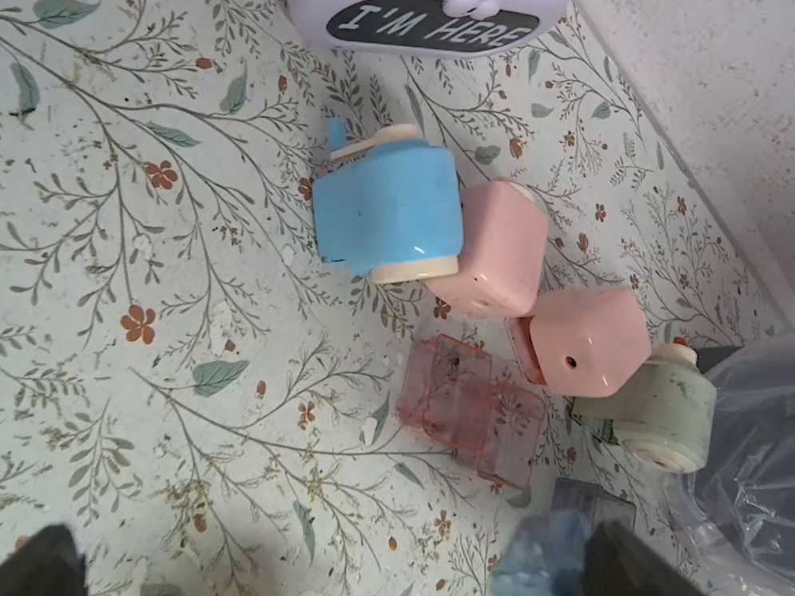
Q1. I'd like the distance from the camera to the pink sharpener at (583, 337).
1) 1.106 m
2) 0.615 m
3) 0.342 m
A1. 3

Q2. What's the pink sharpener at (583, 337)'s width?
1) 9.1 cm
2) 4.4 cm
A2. 1

